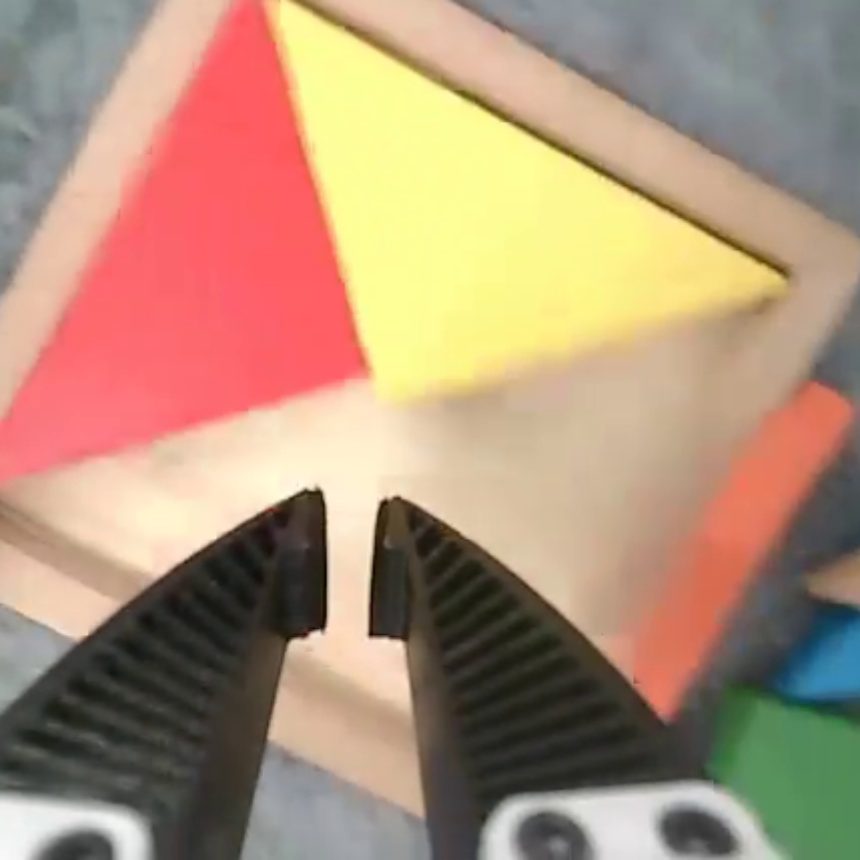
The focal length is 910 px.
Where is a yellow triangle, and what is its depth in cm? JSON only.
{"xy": [494, 257], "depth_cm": 14.9}
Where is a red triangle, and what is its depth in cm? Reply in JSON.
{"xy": [209, 313], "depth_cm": 15.3}
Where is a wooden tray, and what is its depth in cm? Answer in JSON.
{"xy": [580, 468], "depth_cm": 15.7}
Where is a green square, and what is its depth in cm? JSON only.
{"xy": [824, 778], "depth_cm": 15.8}
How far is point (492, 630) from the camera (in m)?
0.097
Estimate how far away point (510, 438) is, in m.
0.157
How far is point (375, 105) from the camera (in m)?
0.149
